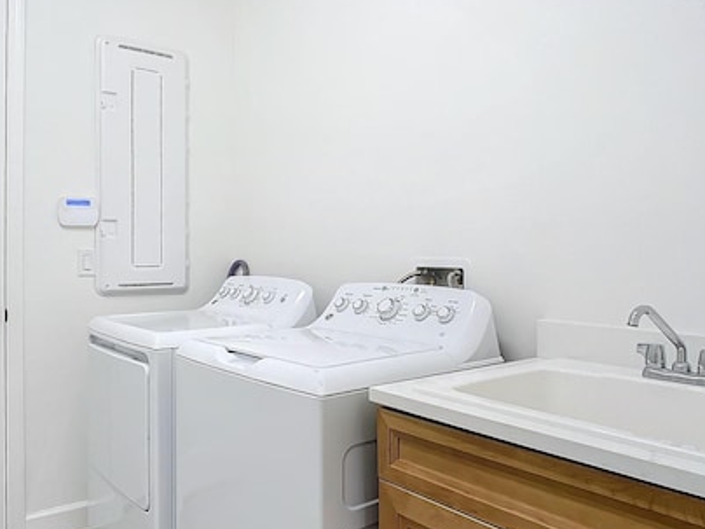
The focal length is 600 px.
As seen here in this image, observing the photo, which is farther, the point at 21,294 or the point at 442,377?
the point at 21,294

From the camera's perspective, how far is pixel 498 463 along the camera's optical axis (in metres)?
1.03

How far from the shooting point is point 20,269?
2.19 m

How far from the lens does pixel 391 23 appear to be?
6.77ft

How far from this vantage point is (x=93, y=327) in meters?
2.09

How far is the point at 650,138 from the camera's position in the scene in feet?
4.77

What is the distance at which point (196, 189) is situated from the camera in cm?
271

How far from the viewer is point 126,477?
1.84m

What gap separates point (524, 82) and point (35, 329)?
6.41 ft

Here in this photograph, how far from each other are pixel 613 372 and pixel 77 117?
2116 mm

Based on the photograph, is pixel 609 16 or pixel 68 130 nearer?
pixel 609 16

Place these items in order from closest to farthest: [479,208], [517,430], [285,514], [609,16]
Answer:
1. [517,430]
2. [285,514]
3. [609,16]
4. [479,208]

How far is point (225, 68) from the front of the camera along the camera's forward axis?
9.27 feet

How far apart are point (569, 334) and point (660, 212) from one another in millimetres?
364

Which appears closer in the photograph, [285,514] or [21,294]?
[285,514]

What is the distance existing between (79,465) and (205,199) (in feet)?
4.13

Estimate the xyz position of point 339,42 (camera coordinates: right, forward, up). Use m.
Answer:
(-0.05, 2.28, 0.85)

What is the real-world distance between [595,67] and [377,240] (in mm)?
870

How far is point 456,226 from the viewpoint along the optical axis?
186 cm

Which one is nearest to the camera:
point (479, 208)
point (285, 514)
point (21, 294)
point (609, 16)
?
point (285, 514)

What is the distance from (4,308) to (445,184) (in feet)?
5.56

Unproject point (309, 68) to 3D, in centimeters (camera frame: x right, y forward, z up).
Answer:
(-18, 242, 80)

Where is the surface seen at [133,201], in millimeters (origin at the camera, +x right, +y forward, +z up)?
(-942, 2483, 271)
